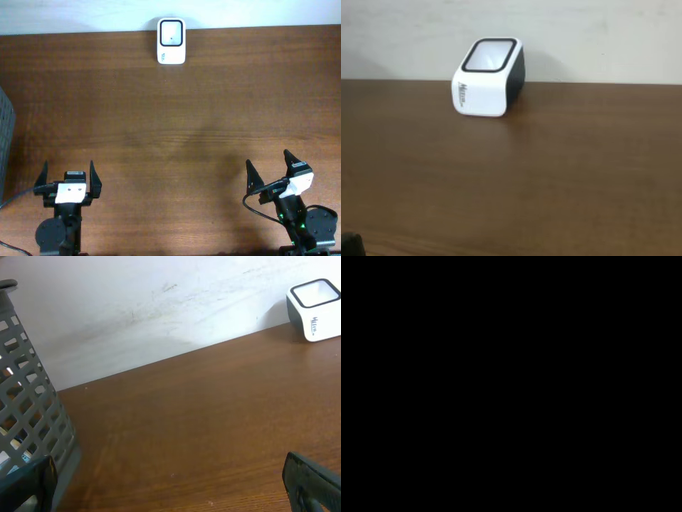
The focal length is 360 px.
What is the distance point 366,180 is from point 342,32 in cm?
42.9

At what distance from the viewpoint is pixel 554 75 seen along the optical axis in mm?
645

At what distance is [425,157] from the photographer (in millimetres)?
484

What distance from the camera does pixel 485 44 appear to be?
60.3cm

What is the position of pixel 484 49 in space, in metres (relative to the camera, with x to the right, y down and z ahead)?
(-0.043, -0.128, 0.594)

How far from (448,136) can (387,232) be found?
18.2 centimetres

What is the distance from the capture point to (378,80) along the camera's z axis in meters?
0.78

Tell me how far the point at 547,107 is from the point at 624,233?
277mm

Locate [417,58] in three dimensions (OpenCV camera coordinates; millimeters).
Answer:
(-184, -137, 729)

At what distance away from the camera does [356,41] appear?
2.484 ft

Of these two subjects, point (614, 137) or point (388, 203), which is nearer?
point (388, 203)

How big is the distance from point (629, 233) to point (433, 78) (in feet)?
1.74

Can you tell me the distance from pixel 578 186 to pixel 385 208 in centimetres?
21.0

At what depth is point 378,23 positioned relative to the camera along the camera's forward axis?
0.72m

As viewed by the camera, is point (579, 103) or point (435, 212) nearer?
point (435, 212)

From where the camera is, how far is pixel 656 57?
56.8cm

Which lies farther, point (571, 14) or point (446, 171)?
point (571, 14)

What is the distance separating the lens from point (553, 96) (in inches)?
23.56

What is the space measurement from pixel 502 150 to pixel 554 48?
0.24 m

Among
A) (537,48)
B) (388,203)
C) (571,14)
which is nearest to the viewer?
(388,203)

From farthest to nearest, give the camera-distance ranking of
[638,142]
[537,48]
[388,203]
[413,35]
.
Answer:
[413,35] > [537,48] > [638,142] > [388,203]

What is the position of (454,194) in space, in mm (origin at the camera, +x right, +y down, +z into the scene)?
(-62, 73, 409)

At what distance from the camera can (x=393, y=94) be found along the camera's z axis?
27.44 inches
